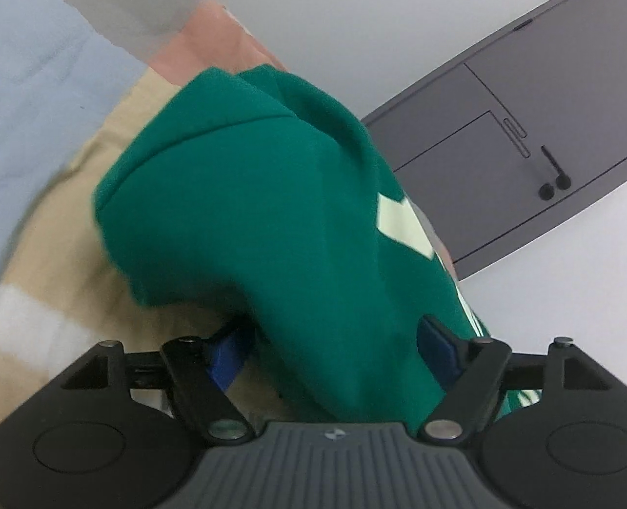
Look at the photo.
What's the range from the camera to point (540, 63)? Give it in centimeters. Around 112.1 centimeters
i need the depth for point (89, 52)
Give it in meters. Around 0.210 meters
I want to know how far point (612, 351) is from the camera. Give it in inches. Around 27.9 inches
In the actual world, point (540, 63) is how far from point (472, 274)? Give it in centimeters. Around 93.9 centimeters
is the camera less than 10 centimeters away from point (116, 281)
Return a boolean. False
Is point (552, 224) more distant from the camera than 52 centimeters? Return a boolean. True
